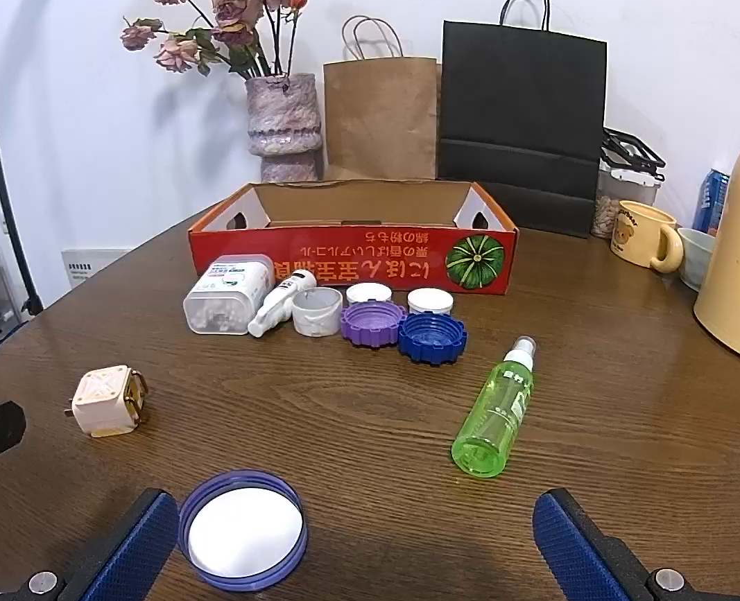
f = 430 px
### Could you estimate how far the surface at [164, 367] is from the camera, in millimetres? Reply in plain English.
About 318mm from the camera.

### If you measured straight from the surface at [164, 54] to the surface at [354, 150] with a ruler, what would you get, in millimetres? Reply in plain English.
Somewhere around 369mm.

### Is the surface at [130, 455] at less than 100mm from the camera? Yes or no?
no

